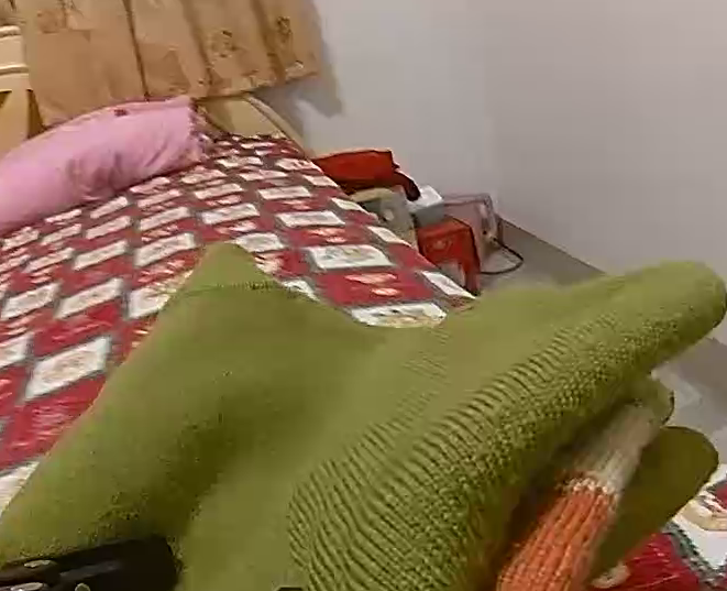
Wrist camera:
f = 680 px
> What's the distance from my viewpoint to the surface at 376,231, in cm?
~83.0 cm
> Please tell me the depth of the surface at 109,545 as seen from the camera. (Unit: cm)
~15.8 cm
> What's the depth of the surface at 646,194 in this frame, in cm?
~141.2 cm
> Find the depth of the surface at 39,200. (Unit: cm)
~131.5 cm
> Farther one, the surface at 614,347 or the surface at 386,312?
the surface at 386,312
